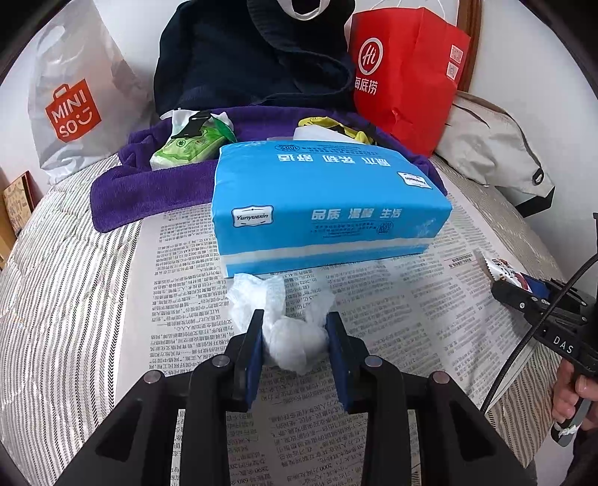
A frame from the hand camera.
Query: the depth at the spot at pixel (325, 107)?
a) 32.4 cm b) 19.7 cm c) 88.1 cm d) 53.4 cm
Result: a
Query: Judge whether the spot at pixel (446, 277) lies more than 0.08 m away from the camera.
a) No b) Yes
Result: b
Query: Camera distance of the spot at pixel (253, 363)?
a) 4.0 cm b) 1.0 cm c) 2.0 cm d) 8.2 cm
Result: d
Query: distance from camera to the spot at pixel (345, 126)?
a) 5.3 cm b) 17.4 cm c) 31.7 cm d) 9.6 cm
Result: c
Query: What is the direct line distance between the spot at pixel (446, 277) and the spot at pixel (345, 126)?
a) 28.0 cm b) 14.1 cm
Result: a
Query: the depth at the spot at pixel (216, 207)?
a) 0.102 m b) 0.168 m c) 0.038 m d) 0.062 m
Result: a
